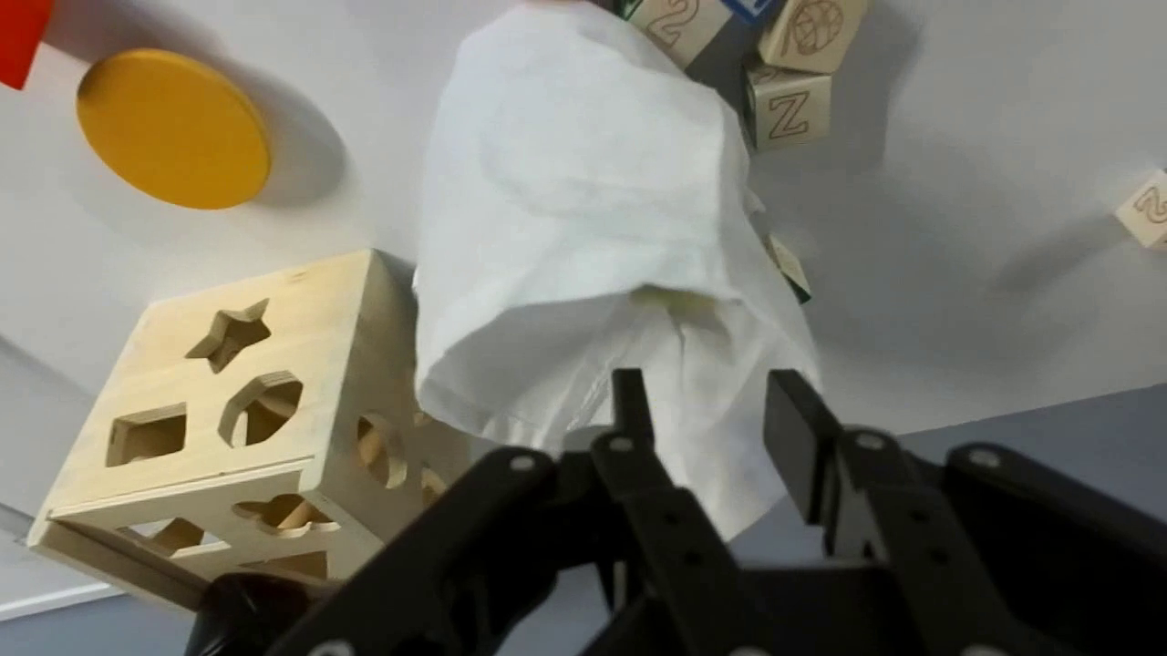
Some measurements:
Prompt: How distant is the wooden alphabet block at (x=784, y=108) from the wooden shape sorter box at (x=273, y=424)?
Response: About 272 mm

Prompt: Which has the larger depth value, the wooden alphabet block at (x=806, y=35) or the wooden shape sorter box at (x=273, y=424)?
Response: The wooden shape sorter box

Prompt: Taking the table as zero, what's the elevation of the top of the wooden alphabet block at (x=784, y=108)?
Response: About 32 mm

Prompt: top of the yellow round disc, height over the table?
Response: About 23 mm

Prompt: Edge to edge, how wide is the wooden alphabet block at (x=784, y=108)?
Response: About 34 mm

